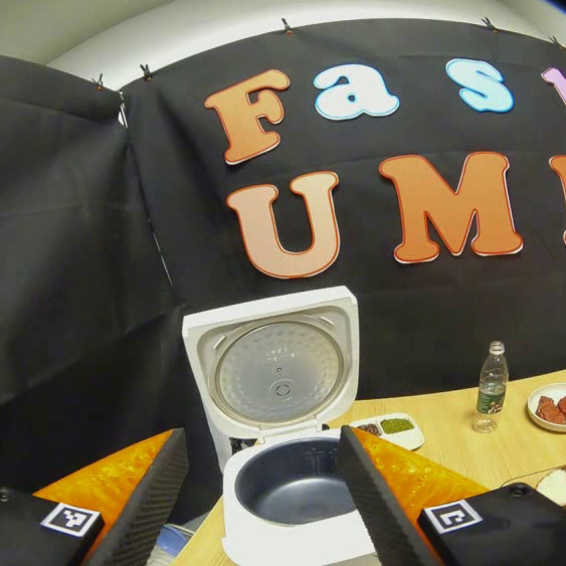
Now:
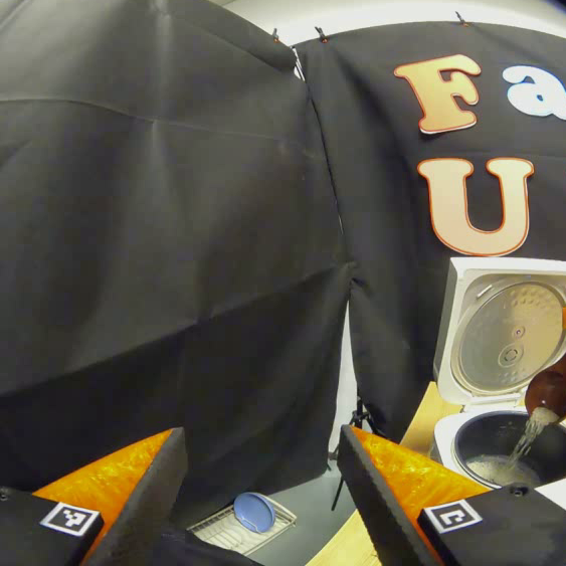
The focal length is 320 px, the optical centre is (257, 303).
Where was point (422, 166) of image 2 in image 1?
[231, 198]
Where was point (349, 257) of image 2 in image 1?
[179, 300]
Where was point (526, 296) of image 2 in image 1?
[272, 336]
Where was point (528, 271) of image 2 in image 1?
[266, 314]
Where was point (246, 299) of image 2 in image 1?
[63, 364]
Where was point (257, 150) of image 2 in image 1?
[57, 220]
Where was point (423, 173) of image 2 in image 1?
[232, 205]
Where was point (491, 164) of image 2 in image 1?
[294, 183]
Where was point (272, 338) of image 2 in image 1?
[105, 392]
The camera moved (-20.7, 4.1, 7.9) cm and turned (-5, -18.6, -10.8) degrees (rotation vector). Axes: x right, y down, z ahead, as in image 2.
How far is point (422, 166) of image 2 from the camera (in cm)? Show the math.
Same point in image 1: (231, 198)
Lens distortion: too large to triangulate
Depth ~ 79.0 cm
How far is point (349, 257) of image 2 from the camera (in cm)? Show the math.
Same point in image 1: (179, 300)
Lens distortion: too large to triangulate
Depth ~ 105.7 cm
